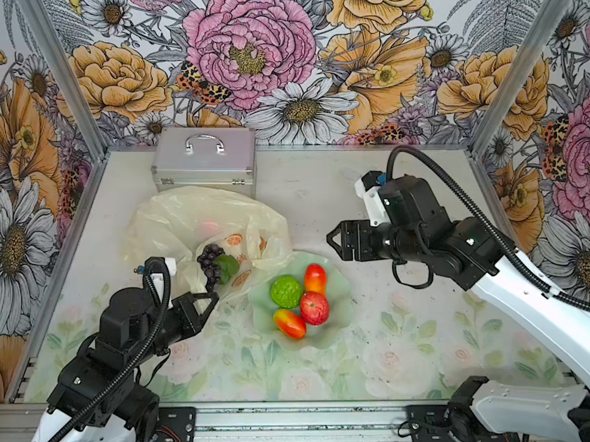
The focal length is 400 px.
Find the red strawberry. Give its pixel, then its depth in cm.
(315, 309), 84.3 cm
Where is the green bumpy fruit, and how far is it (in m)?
(285, 291), 0.873 m
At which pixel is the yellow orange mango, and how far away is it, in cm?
(290, 323), 83.9 cm
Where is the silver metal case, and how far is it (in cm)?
(184, 157), 101.6 cm
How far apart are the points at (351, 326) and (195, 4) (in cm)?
83.0
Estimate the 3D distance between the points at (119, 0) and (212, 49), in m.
0.240
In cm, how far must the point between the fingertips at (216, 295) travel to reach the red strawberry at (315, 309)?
22.9
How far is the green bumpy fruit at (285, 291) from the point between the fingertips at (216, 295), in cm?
19.0
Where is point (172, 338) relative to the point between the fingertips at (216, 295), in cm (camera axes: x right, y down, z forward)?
-5.4, 3.9, -10.5
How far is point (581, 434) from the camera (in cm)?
45.5
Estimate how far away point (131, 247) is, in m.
0.876
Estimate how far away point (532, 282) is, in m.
0.458
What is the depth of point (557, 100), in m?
0.945
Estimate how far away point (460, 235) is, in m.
0.499
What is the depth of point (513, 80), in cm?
107.9
